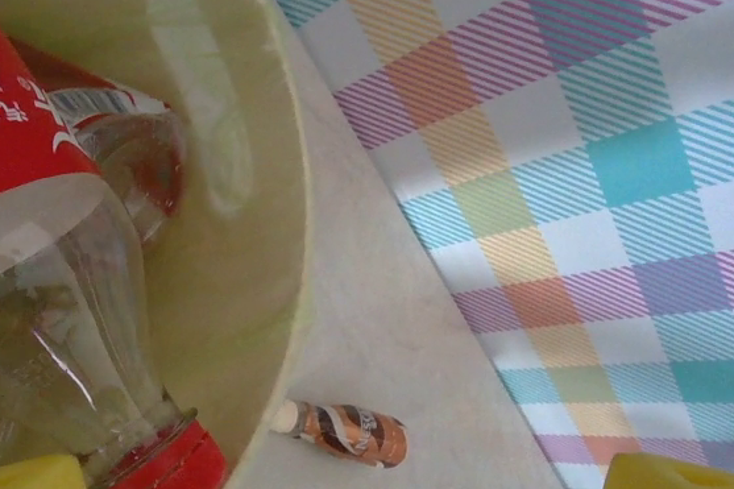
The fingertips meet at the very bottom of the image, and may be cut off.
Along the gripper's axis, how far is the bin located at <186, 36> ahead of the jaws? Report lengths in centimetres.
14.1 cm.
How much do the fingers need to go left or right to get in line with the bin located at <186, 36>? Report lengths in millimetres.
Left 56 mm.
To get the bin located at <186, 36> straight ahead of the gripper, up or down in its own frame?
Up.
